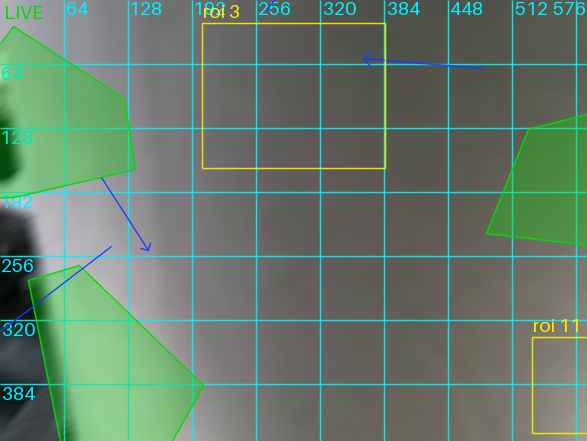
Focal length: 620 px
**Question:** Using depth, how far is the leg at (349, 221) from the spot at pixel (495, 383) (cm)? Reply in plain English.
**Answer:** Approximately 1.9 cm.

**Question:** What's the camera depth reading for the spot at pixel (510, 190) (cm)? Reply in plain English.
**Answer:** It's about 4.7 cm away.

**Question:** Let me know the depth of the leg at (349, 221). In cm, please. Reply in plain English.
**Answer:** Roughly 4.7 cm.

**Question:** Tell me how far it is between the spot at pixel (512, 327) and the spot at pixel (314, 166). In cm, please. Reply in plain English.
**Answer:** It's about 2.1 cm.

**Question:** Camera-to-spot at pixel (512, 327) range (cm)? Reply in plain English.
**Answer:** 5.2 cm or so.

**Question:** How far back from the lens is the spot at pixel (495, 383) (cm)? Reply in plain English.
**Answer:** Estimated at 5.3 cm.

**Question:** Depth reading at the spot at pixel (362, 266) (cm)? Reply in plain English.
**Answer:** It's 4.9 cm away.

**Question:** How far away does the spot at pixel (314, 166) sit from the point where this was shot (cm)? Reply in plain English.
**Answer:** Close to 4.6 cm.

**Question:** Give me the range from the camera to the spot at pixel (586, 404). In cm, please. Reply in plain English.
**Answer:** The depth is 5.7 cm.

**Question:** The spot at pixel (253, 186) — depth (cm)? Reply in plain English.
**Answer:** It's 4.7 cm away.

